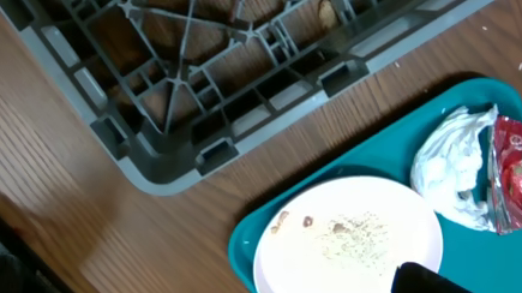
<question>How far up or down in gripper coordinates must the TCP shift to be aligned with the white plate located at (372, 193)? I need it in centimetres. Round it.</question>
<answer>The up/down offset of the white plate located at (372, 193) from the tool axis, in the gripper frame, is 14 cm down.</answer>
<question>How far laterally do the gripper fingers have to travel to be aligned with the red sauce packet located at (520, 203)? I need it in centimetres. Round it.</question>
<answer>For the red sauce packet located at (520, 203): 30 cm to the right.</answer>
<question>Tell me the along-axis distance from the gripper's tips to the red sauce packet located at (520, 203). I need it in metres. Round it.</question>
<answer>0.24 m.</answer>
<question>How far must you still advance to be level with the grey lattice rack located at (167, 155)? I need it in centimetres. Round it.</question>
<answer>About 19 cm.</answer>
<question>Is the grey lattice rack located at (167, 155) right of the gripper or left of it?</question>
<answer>left</answer>
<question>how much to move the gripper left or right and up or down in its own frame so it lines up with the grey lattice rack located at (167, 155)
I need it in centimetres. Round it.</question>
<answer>The sideways and vertical offset from the gripper's axis to the grey lattice rack located at (167, 155) is 3 cm to the left and 7 cm down.</answer>
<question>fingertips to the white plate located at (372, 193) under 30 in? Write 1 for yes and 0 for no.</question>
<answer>1</answer>
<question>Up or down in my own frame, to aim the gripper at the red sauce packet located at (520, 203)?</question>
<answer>In gripper coordinates, the vertical direction toward the red sauce packet located at (520, 203) is down.</answer>
